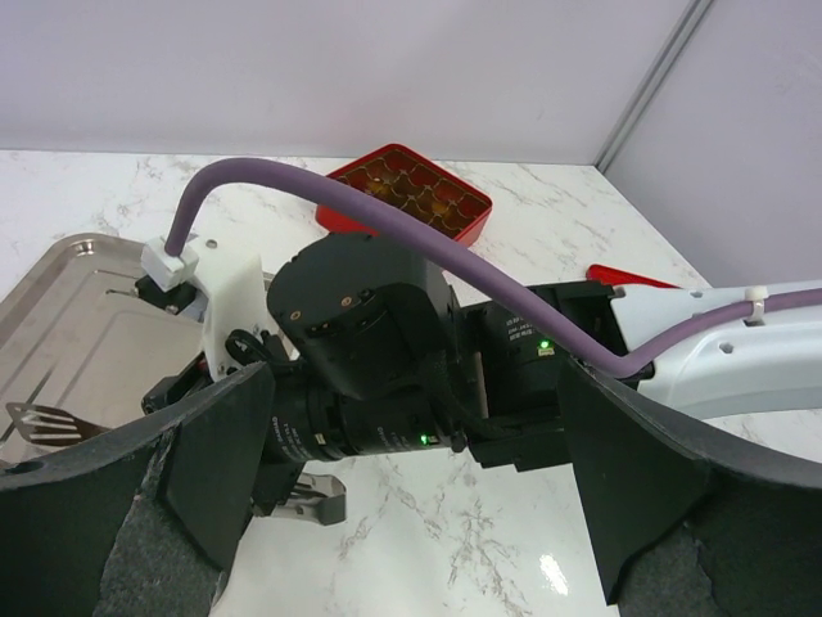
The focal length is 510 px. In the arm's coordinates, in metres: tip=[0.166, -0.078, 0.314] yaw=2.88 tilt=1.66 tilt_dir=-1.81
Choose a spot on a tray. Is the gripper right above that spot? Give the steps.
Tray: pixel (84, 346)
Spot straight below the gripper: below the image
Gap right in the image ≈ -0.229 m
Gap up in the image ≈ 0.207 m
Image right, in the arm's axes = (cos(yaw), sin(yaw)) = (cos(2.88), sin(2.88)) = (-0.966, 0.259)
Image up, in the arm's axes = (-sin(yaw), cos(yaw)) = (-0.259, -0.966)
Move = gap right * image right + gap up * image up = -0.229 * (-0.966, 0.259) + 0.207 * (-0.259, -0.966) = (0.168, -0.259) m
New position = tip + move = (0.166, -0.078) + (0.168, -0.259) = (0.334, -0.337) m
Length of the move = sqrt(0.168^2 + (-0.259)^2) = 0.309 m
Lined up (within 0.02 m)? 0.309 >= 0.02, so no
